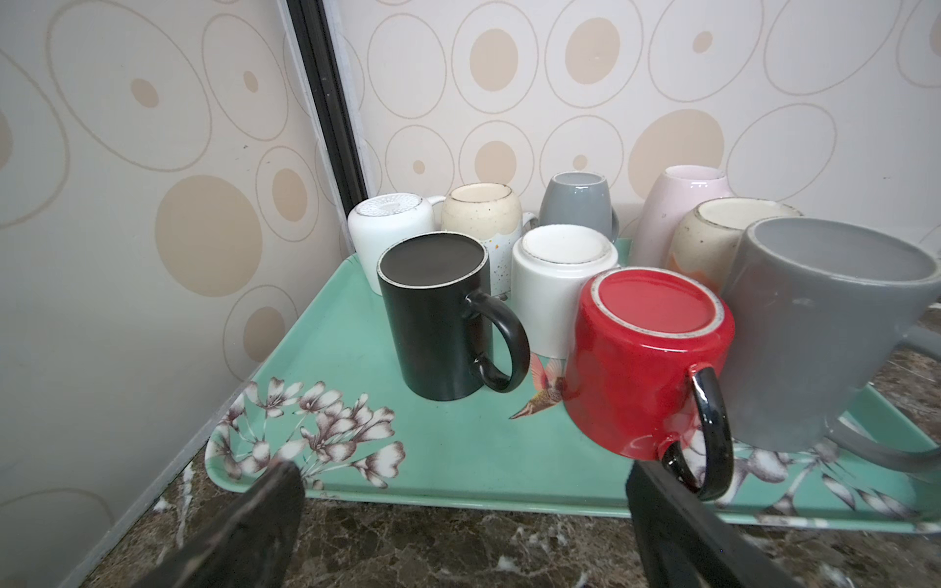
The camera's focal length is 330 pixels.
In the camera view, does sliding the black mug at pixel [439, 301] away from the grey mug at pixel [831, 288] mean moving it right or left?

Left

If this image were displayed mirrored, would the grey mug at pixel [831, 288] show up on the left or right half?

Left

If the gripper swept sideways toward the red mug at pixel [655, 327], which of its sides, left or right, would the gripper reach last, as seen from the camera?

Right

